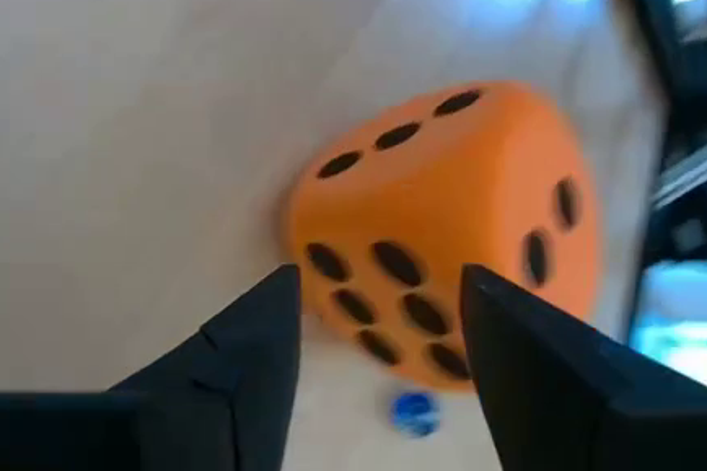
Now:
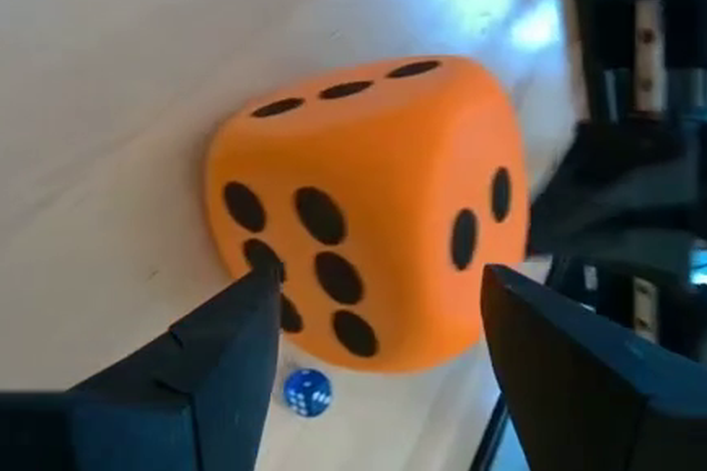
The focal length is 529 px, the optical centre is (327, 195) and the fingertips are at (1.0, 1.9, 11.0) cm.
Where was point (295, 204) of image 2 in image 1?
[373, 255]
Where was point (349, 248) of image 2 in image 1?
[430, 287]
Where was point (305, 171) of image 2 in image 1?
[375, 224]
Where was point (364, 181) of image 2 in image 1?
[434, 221]
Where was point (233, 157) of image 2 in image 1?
[308, 220]
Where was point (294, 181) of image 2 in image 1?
[367, 235]
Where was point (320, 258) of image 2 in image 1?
[405, 300]
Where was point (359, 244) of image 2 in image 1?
[439, 281]
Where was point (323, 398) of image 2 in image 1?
[430, 419]
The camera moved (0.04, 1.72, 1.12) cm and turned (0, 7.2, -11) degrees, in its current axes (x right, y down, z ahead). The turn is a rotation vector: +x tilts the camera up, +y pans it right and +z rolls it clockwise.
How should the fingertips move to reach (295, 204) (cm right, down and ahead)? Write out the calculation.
In image 1: (373, 255)
Lens distortion: small
Without the rotation = (373, 255) rotated by (0, -7.2, 11) degrees = (295, 256)
Parallax in y = 256 − 204 = 52 px
Pixels from centre = 256 − 195 = 61 px
Depth = (focal length × move down − pixels from centre × move ahead) ÷ parallax = (529 × 1.72 − 61 × 1.12) ÷ 52 = (909.88 − 68.32) ÷ 52 = 841.56 ÷ 52 = 16.2 cm
Right of the camera = (x − centre x) × depth ÷ focal length = (295 − 327) × 16.2 ÷ 529 = -1.0 cm
Down from the camera = (y − centre y) × depth ÷ focal length = (204 − 195) × 16.2 ÷ 529 = 0.3 cm
From the fingertips = (right, down, depth) − fingertips = (-1.0, 0.3, 16.2) − (1.0, 1.9, 11.0) = (-2.0, -1.6, 5.2) cm
Between the fingers? no
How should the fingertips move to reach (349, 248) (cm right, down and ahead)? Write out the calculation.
In image 1: (430, 287)
Lens distortion: small
Without the rotation = (430, 287) rotated by (0, -7.2, 11) degrees = (344, 297)
Parallax in y = 297 − 248 = 49 px
Pixels from centre = 297 − 195 = 102 px
Depth = (focal length × move down − pixels from centre × move ahead) ÷ parallax = (529 × 1.72 − 102 × 1.12) ÷ 49 = (909.88 − 114.24) ÷ 49 = 795.64 ÷ 49 = 16.2 cm
Right of the camera = (x − centre x) × depth ÷ focal length = (349 − 327) × 16.2 ÷ 529 = 0.7 cm
Down from the camera = (y − centre y) × depth ÷ focal length = (248 − 195) × 16.2 ÷ 529 = 1.6 cm
From the fingertips = (right, down, depth) − fingertips = (0.7, 1.6, 16.2) − (1.0, 1.9, 11.0) = (-0.3, -0.3, 5.2) cm
Between the fingers? no
